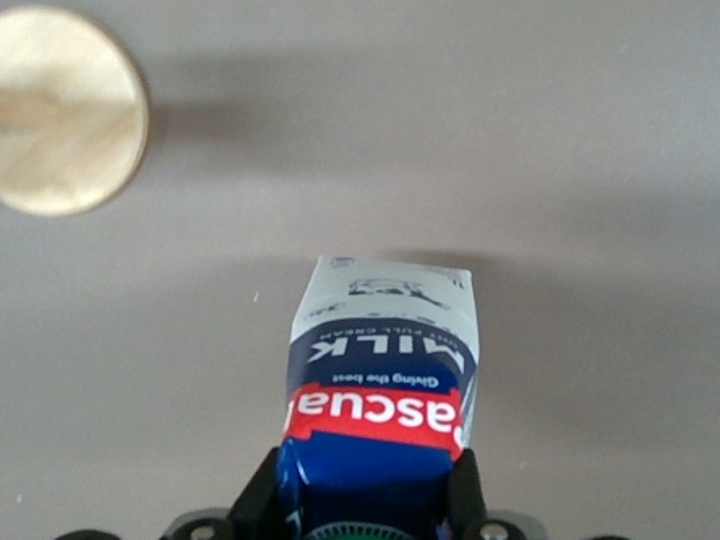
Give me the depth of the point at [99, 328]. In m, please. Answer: It's roughly 0.431 m from the lens.
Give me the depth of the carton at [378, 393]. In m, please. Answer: It's roughly 0.151 m from the lens.
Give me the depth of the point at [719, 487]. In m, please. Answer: It's roughly 0.403 m from the lens.
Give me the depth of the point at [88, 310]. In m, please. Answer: It's roughly 0.430 m from the lens.
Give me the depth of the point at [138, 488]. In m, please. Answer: It's roughly 0.446 m from the lens.
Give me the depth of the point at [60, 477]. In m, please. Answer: It's roughly 0.451 m from the lens.
